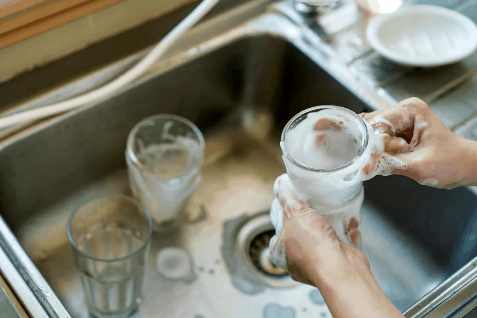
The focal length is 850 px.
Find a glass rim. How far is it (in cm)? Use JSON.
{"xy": [318, 107], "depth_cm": 73.2}
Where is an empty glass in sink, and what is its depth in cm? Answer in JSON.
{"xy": [165, 165], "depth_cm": 101.8}
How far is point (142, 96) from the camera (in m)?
0.976
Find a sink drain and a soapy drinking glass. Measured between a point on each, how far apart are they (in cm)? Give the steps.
Sink drain: pixel (253, 251), depth ≈ 98.4 cm
Soapy drinking glass: pixel (320, 183), depth ≈ 69.9 cm
Difference in the image plane ≈ 10.1 cm
Depth difference = 98.4 − 69.9 = 28.5 cm
Straight-line distance = √(difference in the image plane² + depth difference²) = √(10.1² + 28.5²) = 30.2 cm
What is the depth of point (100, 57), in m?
0.969
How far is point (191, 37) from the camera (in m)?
1.006
